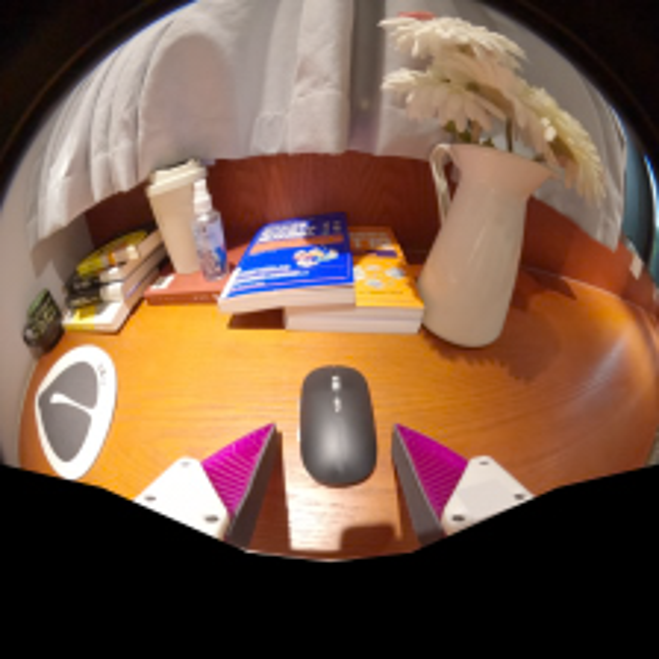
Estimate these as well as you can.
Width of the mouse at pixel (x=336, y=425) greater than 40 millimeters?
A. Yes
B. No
A

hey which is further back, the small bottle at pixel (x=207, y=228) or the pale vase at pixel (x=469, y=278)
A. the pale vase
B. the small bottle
B

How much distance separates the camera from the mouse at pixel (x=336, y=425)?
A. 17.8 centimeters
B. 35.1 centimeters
A

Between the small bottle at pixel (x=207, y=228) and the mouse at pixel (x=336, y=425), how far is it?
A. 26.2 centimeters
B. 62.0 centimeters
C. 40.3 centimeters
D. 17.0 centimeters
A

